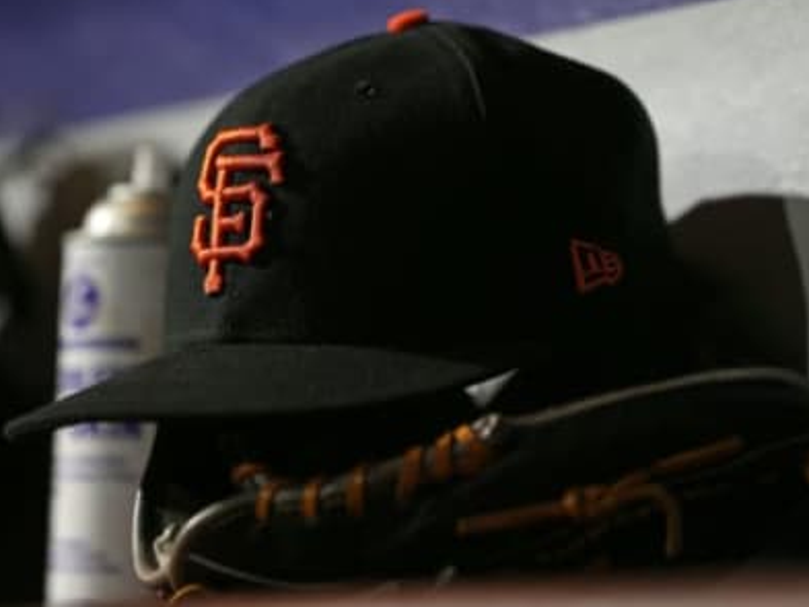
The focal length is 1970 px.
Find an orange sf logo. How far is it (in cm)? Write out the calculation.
Position in the image: (229, 196)
Edge pixels: (208, 295), (254, 126)
Size in the image = √((254 - 208)² + (295 - 126)²) = 175 px
Actual size ≈ 6.1 cm
Distance = focal length × actual size / size in the image = 1970 × 6.1 / 175 = 68.7 cm
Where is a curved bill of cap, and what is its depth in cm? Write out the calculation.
Position in the image: (254, 385)
Edge pixels: (7, 426), (505, 369)
Size in the image = √((505 - 7)² + (426 - 369)²) = 501 px
Actual size ≈ 16.5 cm
Distance = focal length × actual size / size in the image = 1970 × 16.5 / 501 = 64.9 cm
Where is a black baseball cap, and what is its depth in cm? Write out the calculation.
Position in the image: (408, 233)
Edge pixels: (7, 431), (655, 165)
Size in the image = √((655 - 7)² + (431 - 165)²) = 700 px
Actual size ≈ 23.9 cm
Distance = focal length × actual size / size in the image = 1970 × 23.9 / 700 = 67.3 cm
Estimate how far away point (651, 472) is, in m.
0.633
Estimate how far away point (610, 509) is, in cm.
62.7
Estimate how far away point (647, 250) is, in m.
0.704
